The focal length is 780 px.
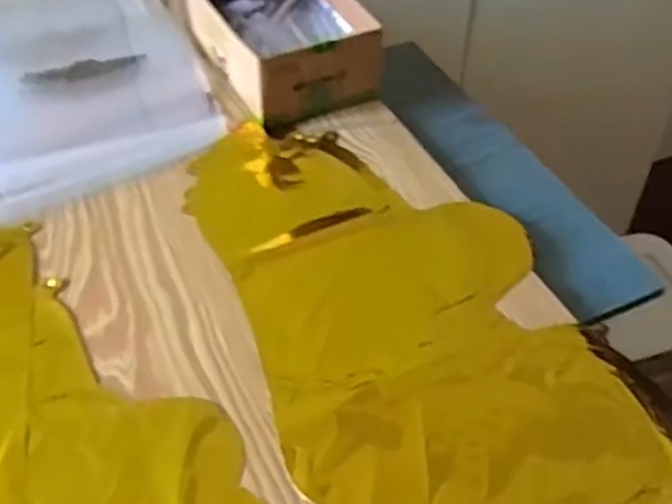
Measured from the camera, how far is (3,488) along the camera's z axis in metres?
0.456

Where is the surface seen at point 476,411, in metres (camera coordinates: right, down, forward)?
(0.090, 0.101, 0.485)

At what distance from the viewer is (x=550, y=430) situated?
0.472 m

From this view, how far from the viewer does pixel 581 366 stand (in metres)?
0.503

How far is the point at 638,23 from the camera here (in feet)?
5.019

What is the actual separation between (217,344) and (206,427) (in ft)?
0.223

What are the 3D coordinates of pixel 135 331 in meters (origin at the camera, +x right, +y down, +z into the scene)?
(-0.139, 0.056, 0.545)

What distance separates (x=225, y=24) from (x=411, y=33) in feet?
1.426

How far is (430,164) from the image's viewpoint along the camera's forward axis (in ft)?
2.187

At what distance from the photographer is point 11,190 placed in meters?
0.655

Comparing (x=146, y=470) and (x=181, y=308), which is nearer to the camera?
(x=146, y=470)

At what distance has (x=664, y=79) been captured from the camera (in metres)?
1.508

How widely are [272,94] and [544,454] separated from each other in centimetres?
38.8

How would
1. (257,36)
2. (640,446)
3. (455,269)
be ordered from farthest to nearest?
(257,36) → (455,269) → (640,446)

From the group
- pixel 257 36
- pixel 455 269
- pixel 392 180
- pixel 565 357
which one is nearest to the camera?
pixel 565 357

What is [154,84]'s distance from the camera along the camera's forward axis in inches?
30.37

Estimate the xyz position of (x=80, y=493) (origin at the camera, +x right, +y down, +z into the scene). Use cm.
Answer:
(-14.9, 14.2, 45.3)

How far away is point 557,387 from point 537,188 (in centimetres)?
24.2

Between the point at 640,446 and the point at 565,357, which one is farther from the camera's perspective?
the point at 565,357

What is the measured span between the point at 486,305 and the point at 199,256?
21.8 centimetres

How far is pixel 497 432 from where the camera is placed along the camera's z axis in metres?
0.474

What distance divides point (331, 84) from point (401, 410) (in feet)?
1.094

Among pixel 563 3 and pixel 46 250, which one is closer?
pixel 46 250
